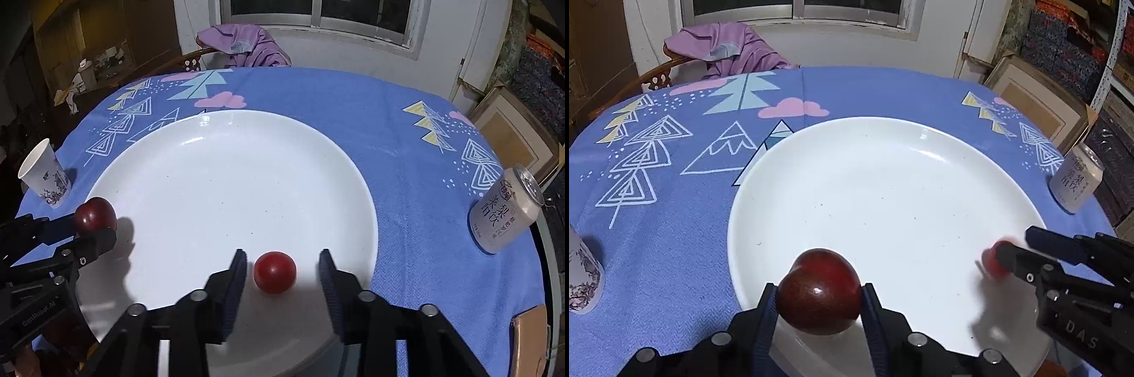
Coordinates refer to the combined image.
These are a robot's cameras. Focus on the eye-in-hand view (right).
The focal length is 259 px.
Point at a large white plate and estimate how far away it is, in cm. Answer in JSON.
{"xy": [886, 211], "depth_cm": 19.9}
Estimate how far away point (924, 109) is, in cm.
33.0
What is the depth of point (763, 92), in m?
0.322
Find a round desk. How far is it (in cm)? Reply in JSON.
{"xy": [664, 269], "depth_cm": 16.5}
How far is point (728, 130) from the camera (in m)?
0.269
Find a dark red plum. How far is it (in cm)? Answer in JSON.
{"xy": [819, 292], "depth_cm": 10.4}
